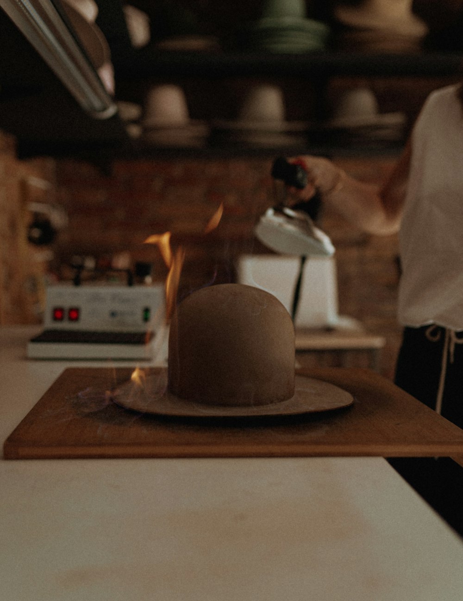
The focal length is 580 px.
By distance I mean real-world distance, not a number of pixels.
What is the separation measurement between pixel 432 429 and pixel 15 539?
474 millimetres

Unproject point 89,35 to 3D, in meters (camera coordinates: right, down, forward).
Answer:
(-0.30, -0.56, 1.22)

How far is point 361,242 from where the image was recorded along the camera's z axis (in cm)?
296

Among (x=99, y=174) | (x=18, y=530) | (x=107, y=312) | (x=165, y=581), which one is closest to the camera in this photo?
(x=165, y=581)

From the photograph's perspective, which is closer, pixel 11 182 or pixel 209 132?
pixel 11 182

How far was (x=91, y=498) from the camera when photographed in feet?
1.78

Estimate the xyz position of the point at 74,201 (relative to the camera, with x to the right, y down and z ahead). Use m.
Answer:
(-0.78, -0.49, 2.86)

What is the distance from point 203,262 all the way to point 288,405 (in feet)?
7.33

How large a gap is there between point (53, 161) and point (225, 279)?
3.42 ft

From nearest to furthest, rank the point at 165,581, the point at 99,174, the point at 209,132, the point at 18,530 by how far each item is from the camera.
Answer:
1. the point at 165,581
2. the point at 18,530
3. the point at 209,132
4. the point at 99,174

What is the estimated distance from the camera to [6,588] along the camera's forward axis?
0.40 m

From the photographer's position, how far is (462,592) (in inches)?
15.6

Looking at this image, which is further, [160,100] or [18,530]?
[160,100]

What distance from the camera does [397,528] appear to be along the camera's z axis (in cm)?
49

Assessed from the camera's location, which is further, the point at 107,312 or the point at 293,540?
the point at 107,312

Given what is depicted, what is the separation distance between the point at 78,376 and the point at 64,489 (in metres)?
0.42

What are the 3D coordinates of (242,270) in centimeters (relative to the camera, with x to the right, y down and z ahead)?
(5, -14, 264)

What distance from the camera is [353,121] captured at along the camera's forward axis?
7.70ft

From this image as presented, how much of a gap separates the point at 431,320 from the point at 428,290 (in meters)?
0.08

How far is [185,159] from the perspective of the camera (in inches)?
112

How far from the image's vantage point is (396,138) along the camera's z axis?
2441mm

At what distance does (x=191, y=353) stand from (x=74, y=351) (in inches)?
25.2

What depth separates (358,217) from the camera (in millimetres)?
1452
